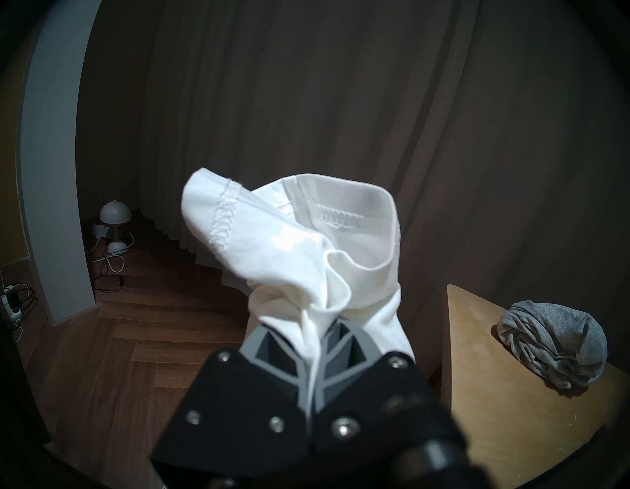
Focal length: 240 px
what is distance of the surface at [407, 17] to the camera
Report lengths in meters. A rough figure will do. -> 0.68
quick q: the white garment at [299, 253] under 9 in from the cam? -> yep
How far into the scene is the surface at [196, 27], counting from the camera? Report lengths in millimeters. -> 1063
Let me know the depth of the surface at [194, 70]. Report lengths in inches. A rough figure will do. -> 45
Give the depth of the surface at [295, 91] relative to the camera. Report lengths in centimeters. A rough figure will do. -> 91
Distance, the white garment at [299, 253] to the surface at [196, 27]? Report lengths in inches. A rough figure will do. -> 65
